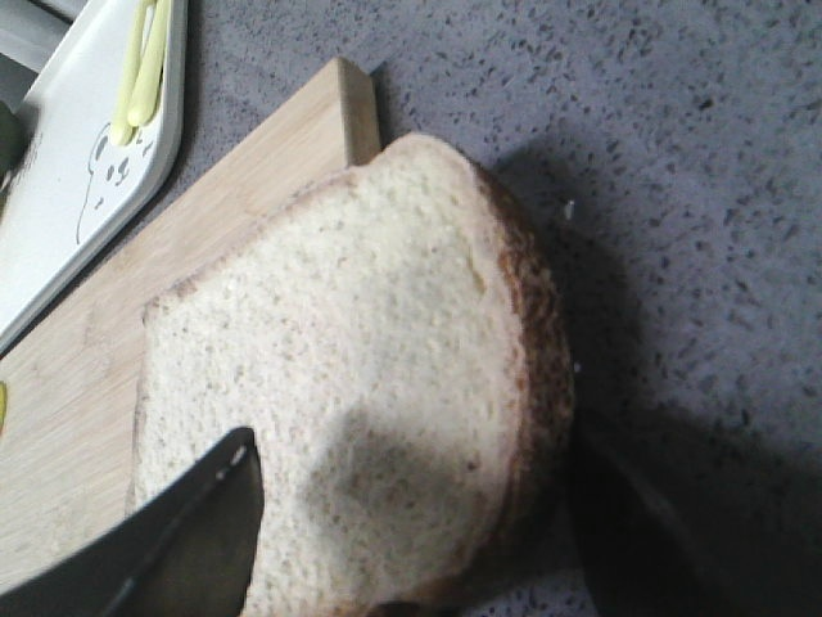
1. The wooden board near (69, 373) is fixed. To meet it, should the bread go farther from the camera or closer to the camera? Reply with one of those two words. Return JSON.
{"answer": "farther"}
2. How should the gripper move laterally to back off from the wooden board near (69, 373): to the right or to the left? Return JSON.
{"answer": "right"}
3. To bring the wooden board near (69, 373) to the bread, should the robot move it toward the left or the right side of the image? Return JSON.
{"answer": "right"}
